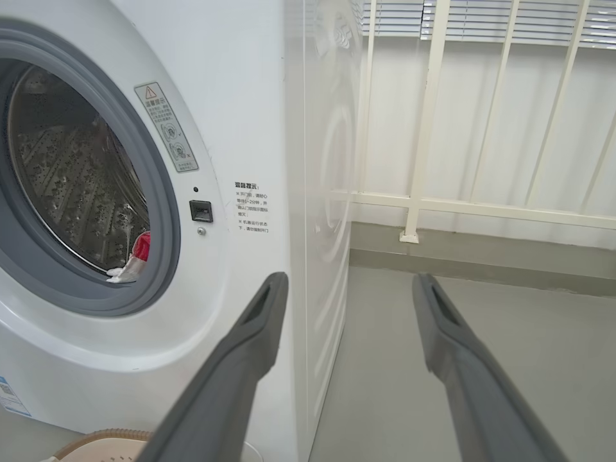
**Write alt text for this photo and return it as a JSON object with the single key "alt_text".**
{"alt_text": "Two gray gripper fingers in front of a white front-loading washing machine with its drum open, beside a pale railing on a gray floor."}

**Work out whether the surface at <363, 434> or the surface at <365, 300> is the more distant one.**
surface at <365, 300>

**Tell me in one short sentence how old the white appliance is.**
I can't tell its age from the photo.

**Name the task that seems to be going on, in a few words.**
Loading or unloading laundry, apparently.

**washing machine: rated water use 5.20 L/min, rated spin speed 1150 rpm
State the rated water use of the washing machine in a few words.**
5.20 L/min

